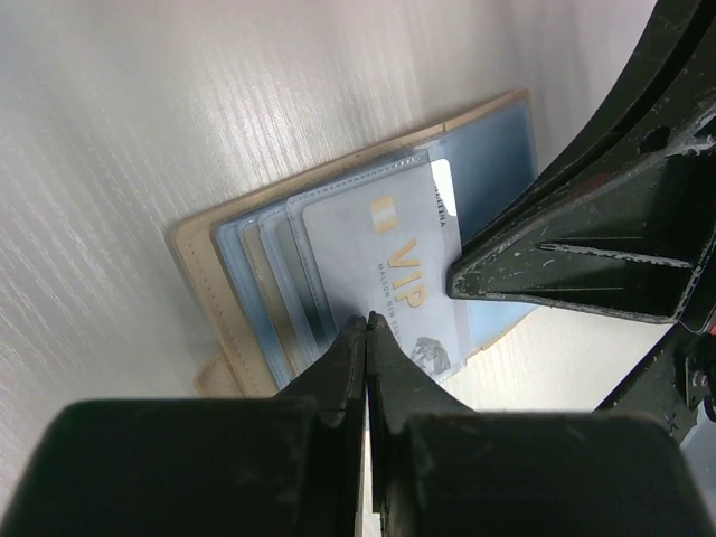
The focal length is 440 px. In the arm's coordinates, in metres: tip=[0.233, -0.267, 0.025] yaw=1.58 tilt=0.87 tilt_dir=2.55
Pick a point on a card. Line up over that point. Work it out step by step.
Card: at (380, 256)
Where the gripper would land: (345, 315)
Gap right in the image ≈ 0.010 m
Gap up in the image ≈ 0.022 m
Image right, in the arm's axes = (cos(yaw), sin(yaw)) = (cos(1.58), sin(1.58)) = (-0.009, 1.000)
Image up, in the arm's axes = (-sin(yaw), cos(yaw)) = (-1.000, -0.009)
Move = gap right × image right + gap up × image up = 0.010 × (-0.009, 1.000) + 0.022 × (-1.000, -0.009) = (-0.022, 0.010) m
Goal = tip + move = (0.233, -0.267) + (-0.022, 0.010) = (0.211, -0.257) m
Length of the move = √((-0.022)² + 0.010²) = 0.024 m
Lined up before moving (within 0.02 m)? 0.024 ≥ 0.02, so no
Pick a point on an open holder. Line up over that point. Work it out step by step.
Open holder: at (197, 241)
Where the gripper would land: (345, 315)
Gap right in the image ≈ -0.051 m
Gap up in the image ≈ 0.031 m
Image right, in the arm's axes = (cos(yaw), sin(yaw)) = (cos(1.58), sin(1.58)) = (-0.009, 1.000)
Image up, in the arm's axes = (-sin(yaw), cos(yaw)) = (-1.000, -0.009)
Move = gap right × image right + gap up × image up = -0.051 × (-0.009, 1.000) + 0.031 × (-1.000, -0.009) = (-0.031, -0.051) m
Goal = tip + move = (0.233, -0.267) + (-0.031, -0.051) = (0.202, -0.318) m
Length of the move = √((-0.031)² + (-0.051)²) = 0.060 m
Lined up before moving (within 0.02 m)? 0.060 ≥ 0.02, so no
